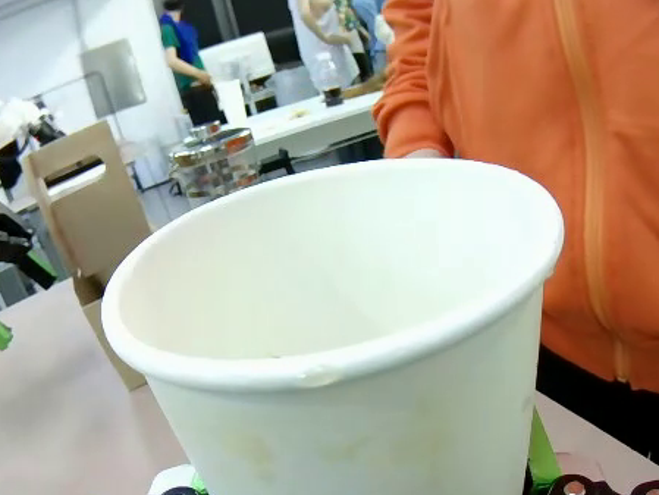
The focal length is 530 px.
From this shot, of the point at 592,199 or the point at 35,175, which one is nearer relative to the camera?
the point at 592,199

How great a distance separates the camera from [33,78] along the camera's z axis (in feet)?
16.91

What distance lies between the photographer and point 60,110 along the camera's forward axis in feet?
17.63

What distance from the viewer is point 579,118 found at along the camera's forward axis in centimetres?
27.0

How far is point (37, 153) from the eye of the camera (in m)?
0.44

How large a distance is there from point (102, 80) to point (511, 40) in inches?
241.77

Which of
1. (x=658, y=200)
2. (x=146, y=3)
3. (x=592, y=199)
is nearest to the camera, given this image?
(x=658, y=200)

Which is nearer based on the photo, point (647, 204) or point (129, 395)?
point (647, 204)

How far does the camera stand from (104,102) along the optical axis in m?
5.58

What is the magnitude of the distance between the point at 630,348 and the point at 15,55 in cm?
637.9

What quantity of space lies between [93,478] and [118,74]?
6.08 m

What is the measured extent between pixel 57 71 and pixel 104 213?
5891mm

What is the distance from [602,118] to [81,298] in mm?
461

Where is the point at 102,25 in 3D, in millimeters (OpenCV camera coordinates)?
(-2595, -2553, 5383)

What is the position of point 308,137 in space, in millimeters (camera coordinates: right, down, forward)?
(-63, -333, 1593)

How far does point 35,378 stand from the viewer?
0.52 meters

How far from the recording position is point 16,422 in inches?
17.42

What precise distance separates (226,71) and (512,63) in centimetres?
470.0

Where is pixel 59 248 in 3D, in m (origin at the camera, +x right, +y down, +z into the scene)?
(-0.254, -0.001, 0.459)

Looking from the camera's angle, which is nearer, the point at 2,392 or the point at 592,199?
the point at 592,199

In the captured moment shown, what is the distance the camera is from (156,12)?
5636 mm

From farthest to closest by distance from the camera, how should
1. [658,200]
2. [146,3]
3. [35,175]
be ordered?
[146,3] > [35,175] > [658,200]

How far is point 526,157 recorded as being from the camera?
1.019 feet
